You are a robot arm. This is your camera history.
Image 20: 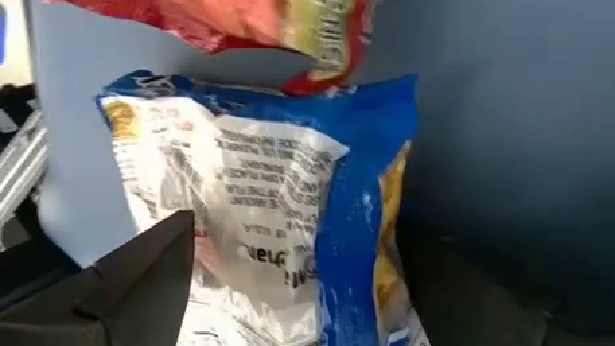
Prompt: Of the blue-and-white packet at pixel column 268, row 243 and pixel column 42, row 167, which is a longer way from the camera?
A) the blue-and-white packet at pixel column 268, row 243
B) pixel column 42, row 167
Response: B)

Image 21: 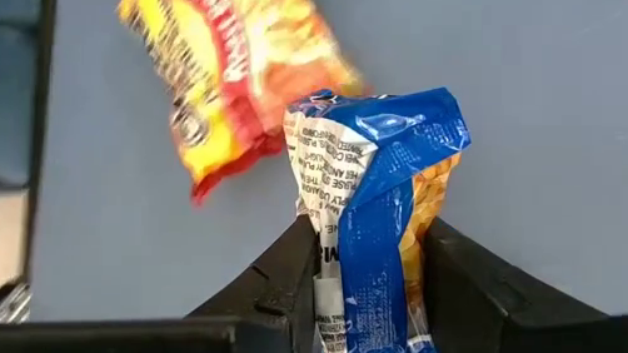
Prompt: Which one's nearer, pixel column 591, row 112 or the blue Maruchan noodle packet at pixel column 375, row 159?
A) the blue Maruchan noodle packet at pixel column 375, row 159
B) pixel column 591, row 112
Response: A)

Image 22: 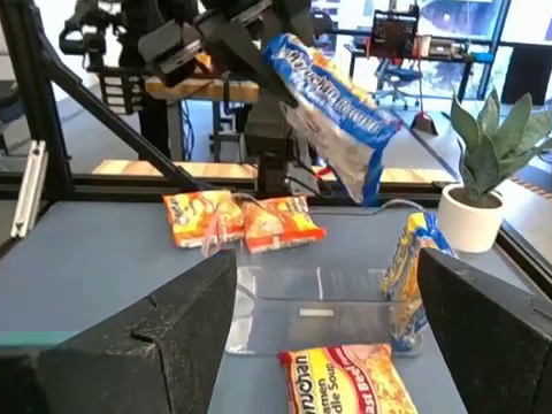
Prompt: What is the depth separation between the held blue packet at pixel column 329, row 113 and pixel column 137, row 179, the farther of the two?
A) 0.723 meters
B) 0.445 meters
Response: B)

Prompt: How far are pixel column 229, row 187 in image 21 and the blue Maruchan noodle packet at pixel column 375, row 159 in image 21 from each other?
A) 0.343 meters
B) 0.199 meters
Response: B)

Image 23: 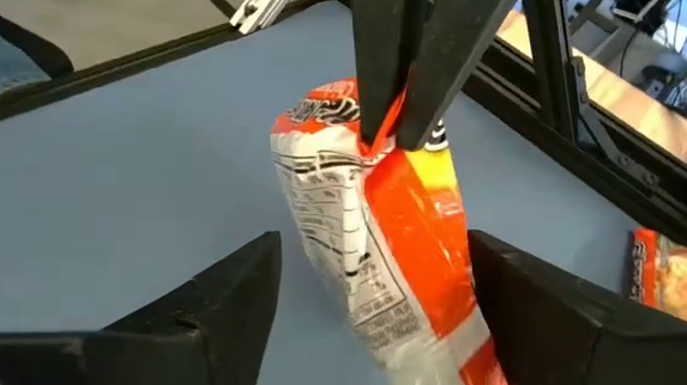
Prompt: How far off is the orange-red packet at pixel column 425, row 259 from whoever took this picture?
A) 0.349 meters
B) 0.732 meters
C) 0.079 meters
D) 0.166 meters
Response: C)

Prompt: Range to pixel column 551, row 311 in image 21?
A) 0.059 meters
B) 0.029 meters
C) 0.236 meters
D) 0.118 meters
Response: A)

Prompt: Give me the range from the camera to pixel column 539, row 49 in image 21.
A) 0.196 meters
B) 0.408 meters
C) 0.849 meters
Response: A)

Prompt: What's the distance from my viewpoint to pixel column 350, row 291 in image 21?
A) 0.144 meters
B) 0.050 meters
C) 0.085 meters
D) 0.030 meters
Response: C)

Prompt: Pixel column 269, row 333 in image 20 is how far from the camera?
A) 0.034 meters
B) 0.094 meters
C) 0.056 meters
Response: B)

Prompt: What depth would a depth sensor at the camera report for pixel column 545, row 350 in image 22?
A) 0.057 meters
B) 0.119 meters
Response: A)

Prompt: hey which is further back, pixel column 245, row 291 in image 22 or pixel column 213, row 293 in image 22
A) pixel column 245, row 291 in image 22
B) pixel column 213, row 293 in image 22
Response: A)

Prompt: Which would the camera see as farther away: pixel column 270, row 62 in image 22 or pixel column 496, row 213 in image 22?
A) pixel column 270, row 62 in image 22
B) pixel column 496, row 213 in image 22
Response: B)

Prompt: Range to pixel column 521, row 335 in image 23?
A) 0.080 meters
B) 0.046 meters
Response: A)

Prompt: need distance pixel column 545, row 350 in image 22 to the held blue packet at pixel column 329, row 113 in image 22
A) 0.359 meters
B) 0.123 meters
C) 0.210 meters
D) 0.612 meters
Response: C)

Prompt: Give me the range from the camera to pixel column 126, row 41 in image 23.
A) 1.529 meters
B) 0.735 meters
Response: A)

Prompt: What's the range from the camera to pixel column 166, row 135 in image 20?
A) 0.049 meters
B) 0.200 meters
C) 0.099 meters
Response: C)

